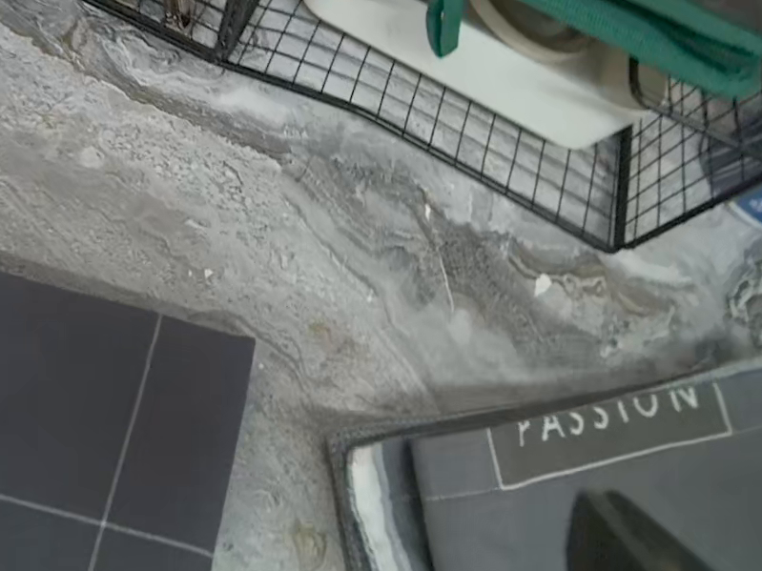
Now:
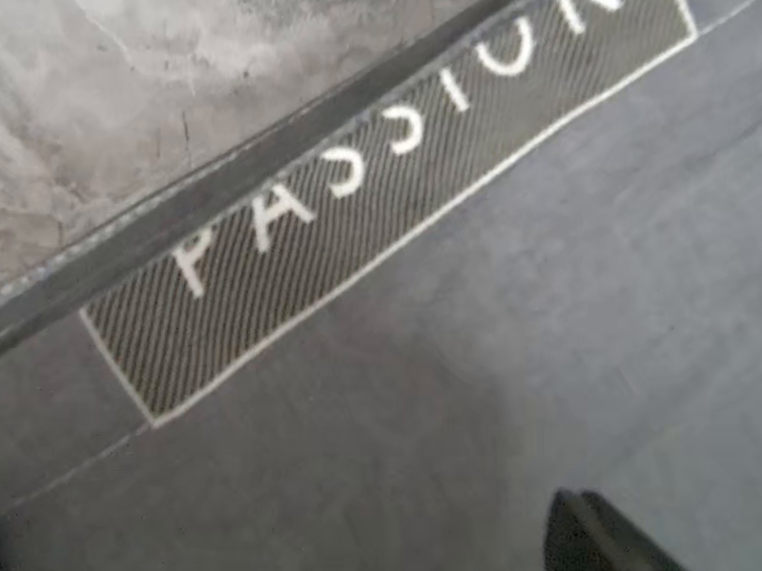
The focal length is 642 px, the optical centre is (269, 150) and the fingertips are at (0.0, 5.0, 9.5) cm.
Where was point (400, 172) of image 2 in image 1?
[597, 434]
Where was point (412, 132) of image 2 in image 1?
[603, 421]
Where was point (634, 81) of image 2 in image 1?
[703, 441]
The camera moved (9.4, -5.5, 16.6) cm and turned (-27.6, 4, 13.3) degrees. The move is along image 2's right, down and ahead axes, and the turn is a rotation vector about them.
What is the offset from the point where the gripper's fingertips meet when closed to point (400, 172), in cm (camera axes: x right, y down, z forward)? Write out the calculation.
Match in image 1: (597, 434)
Lens distortion: small
Without the rotation = (597, 434) rotated by (27.6, -4, -13.3) degrees = (542, 38)
Parallax in x = 542 - 400 = 142 px
Pixels from centre = 542 - 269 = 273 px
Depth = (focal length × move right - pixels from centre × move ahead) / parallax = (642 × 9.4 - 273 × 16.6) / 142 = (6034.8 - 4531.8) / 142 = 1503 / 142 = 10.6 cm
Right of the camera = (x - centre x) × depth / focal length = (400 - 269) × 10.6 / 642 = 2.2 cm
Down from the camera = (y - centre y) × depth / focal length = (172 - 150) × 10.6 / 642 = 0.4 cm
Offset = (right, down, depth) - fingertips = (2.2, 0.4, 10.6) - (0.0, 5.0, 9.5) = (2.2, -4.6, 1.1) cm
Between the fingers? no
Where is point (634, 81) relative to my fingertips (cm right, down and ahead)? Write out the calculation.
Match in image 1: (703, 441)
Lens distortion: small, but non-square pixels can throw off triangulation
Depth ≈ 12.8 cm
Right of the camera = (x - centre x) × depth / focal length = (634 - 269) × 12.8 / 642 = 7.3 cm
Down from the camera = (y - centre y) × depth / focal length = (81 - 150) × 12.8 / 642 = -1.4 cm
Offset = (right, down, depth) - fingertips = (7.3, -1.4, 12.8) - (0.0, 5.0, 9.5) = (7.3, -6.4, 3.3) cm
Between the fingers? no
